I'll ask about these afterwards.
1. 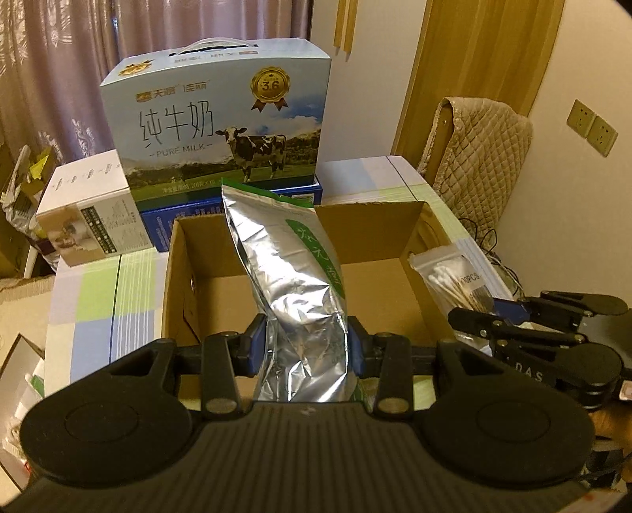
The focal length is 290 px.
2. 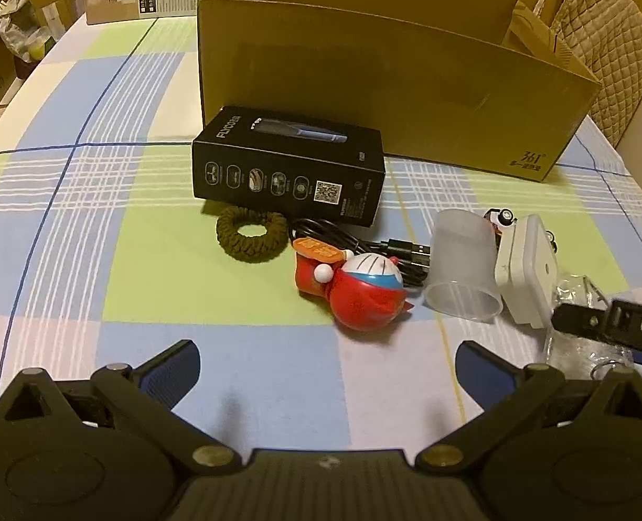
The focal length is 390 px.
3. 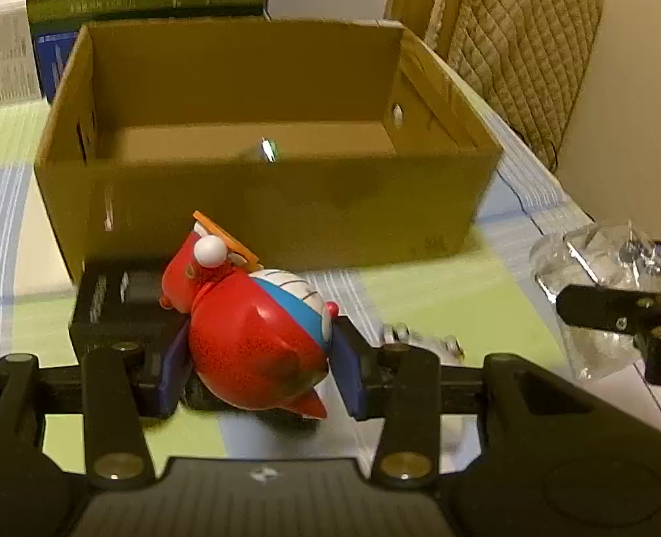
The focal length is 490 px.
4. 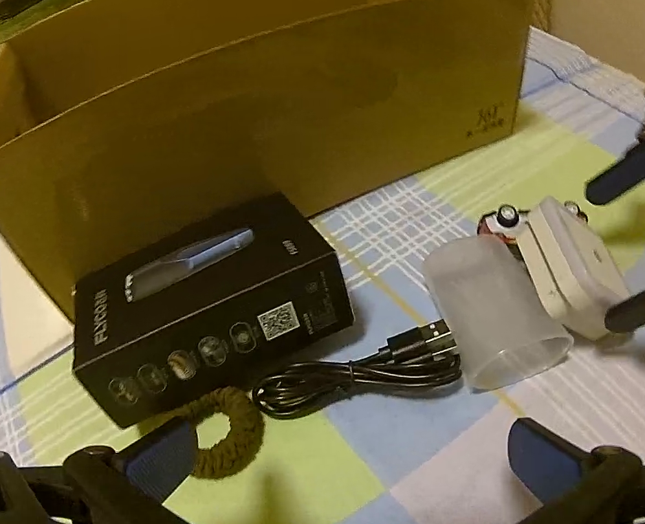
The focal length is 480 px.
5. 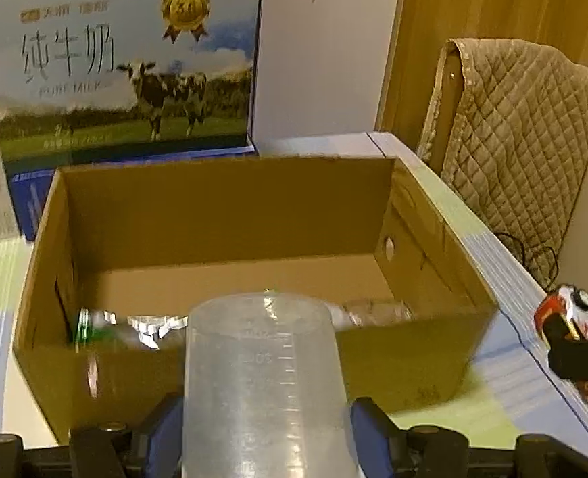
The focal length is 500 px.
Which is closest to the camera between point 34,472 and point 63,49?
Point 34,472.

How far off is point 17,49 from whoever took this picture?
404 mm.

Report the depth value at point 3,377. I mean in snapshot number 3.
Approximately 79 mm.

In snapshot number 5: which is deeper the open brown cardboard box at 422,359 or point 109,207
Point 109,207 is further away.

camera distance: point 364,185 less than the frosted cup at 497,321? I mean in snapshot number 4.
No.

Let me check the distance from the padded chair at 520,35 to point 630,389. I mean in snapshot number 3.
About 699 mm apart.

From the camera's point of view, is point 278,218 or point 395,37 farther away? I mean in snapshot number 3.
Point 395,37, I'd say.

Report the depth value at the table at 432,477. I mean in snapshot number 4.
I'd say 191 mm.

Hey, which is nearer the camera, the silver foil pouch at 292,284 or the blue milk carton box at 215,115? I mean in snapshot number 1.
Pretty sure it's the silver foil pouch.

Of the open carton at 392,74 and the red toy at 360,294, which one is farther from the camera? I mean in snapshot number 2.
Looks like the open carton.

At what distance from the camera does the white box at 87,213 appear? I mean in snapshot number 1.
Approximately 348 mm.

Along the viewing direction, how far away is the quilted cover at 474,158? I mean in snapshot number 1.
The camera is 673 mm from the quilted cover at 474,158.

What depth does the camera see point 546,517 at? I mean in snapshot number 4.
64 mm.

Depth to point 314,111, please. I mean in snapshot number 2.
Roughly 298 mm.

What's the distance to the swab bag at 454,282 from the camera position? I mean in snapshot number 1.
211 mm from the camera.

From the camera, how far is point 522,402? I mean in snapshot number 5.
About 433 mm from the camera.

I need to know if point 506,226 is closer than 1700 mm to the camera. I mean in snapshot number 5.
Yes.

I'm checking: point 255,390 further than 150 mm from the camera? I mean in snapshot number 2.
Yes.

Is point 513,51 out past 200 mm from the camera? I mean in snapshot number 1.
Yes.

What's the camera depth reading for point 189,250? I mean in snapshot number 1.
365 mm or so.

